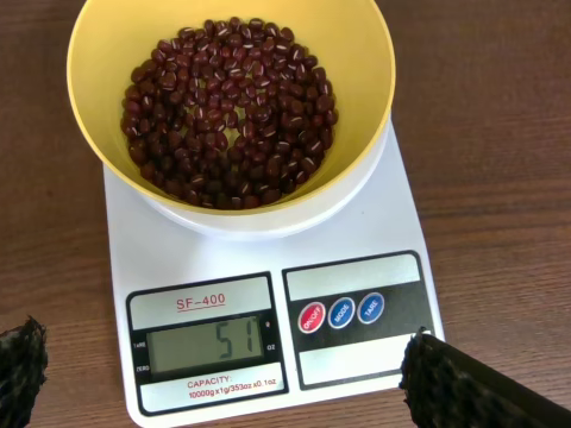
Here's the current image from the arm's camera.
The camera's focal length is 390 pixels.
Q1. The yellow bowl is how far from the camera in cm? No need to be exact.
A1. 17 centimeters

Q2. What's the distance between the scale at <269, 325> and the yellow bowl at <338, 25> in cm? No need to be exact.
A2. 14 centimeters

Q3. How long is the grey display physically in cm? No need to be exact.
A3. 5 centimeters

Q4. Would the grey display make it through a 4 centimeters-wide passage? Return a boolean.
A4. true

